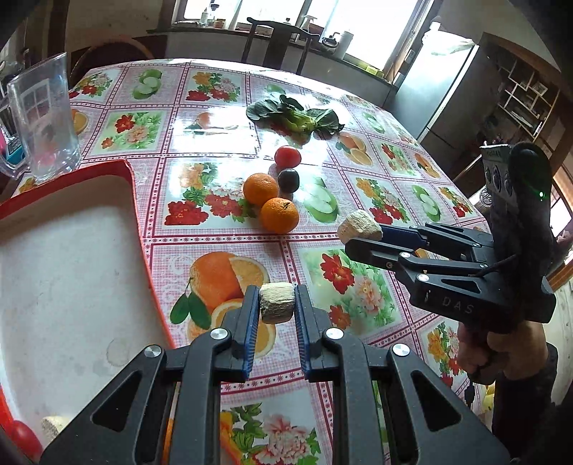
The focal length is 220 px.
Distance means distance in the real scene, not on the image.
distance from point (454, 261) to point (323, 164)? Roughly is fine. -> Approx. 0.24 meters
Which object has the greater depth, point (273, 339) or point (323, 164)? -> Point (323, 164)
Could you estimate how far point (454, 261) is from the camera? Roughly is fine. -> Approx. 0.11 meters
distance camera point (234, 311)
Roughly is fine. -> Approx. 0.10 meters
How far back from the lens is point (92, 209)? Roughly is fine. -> Approx. 0.16 meters
